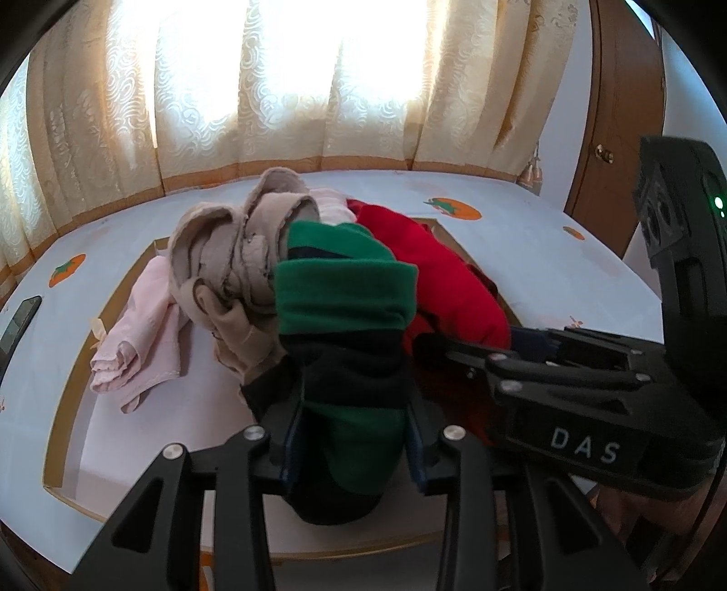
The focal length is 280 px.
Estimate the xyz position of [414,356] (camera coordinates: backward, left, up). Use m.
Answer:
(-0.129, -0.028, -0.022)

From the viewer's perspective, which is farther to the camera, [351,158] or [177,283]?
[351,158]

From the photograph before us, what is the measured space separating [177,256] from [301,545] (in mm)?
150

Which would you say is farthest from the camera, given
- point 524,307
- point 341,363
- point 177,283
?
point 524,307

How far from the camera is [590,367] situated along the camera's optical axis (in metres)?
0.10

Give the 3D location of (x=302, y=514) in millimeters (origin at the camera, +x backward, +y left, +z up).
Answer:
(-87, 21, -81)

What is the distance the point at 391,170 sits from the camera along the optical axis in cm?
50.9

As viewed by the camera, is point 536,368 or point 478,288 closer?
point 536,368

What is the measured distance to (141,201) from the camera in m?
0.40

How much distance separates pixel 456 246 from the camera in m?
0.24

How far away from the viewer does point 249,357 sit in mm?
118

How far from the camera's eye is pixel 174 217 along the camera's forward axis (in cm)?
33.5

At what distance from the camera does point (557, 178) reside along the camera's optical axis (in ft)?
2.05

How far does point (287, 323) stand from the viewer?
0.10 meters

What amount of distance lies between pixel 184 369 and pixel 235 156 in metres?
0.43

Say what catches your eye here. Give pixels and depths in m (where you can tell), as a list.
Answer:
- wooden door (609,137)
- red underwear (445,277): 0.127 m
- beige garment (227,255): 0.120 m
- shallow wooden-rimmed drawer (64,409)

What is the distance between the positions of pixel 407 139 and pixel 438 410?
54.3 centimetres

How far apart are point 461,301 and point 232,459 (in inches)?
4.33
